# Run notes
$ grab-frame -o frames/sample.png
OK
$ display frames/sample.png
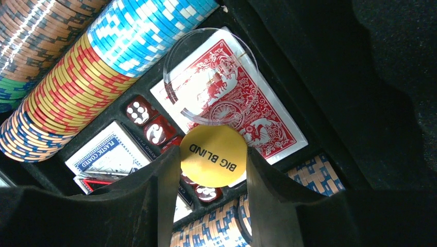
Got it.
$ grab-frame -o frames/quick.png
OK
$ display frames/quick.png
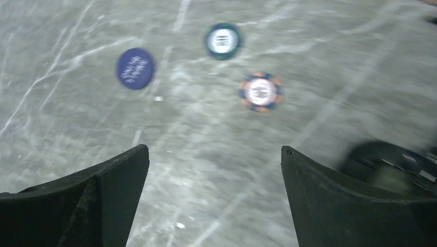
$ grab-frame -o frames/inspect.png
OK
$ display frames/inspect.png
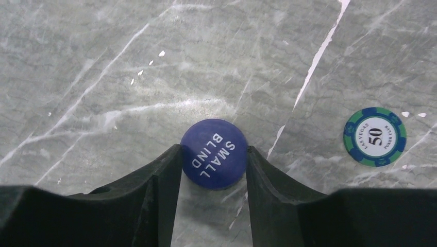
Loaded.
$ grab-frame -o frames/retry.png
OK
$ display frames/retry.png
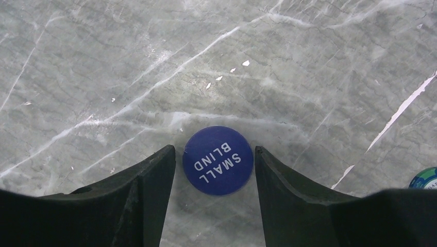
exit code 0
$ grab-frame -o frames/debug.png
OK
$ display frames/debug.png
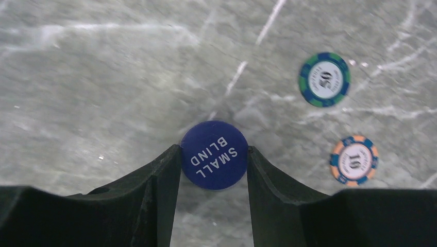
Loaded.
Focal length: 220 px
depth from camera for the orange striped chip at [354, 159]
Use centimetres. Approximately 17.3 centimeters.
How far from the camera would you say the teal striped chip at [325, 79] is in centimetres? Approximately 16.3 centimeters.
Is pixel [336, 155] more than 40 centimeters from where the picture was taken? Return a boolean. False
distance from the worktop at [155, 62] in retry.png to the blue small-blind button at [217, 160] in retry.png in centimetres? Approximately 8.0 centimeters.
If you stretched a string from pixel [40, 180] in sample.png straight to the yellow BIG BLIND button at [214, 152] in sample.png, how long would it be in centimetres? Approximately 13.8 centimeters.
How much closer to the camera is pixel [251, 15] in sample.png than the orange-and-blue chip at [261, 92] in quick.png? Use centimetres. 12.0 centimeters.
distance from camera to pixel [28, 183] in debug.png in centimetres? Approximately 14.3 centimeters.
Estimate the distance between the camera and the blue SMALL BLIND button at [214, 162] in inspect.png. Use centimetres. Approximately 14.9 centimeters.
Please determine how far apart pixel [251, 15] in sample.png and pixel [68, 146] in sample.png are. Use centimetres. Approximately 16.8 centimeters.
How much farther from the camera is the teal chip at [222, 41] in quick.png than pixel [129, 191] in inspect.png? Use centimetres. 16.5 centimeters.
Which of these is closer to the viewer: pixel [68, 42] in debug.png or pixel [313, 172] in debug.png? Pixel [68, 42] in debug.png.
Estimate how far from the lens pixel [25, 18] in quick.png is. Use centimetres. Approximately 29.3 centimeters.
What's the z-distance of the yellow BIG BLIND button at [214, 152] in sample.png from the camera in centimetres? Approximately 15.1 centimeters.
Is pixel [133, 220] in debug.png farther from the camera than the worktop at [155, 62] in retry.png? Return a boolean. False
